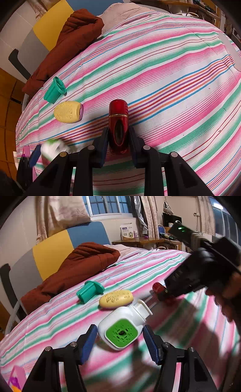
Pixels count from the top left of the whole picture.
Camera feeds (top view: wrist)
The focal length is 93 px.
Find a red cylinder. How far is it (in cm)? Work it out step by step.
Position in the image: (119, 119)
Edge pixels: (108, 126), (128, 126)
Apparent size = 128 - 108 = 20 px
Physical size ~ 2.5 cm
Distance = focal length * physical size / apparent size = 93 * 2.5 / 20 = 11.6 cm
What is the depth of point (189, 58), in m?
0.123
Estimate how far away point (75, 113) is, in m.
0.146
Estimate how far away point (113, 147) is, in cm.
10.4
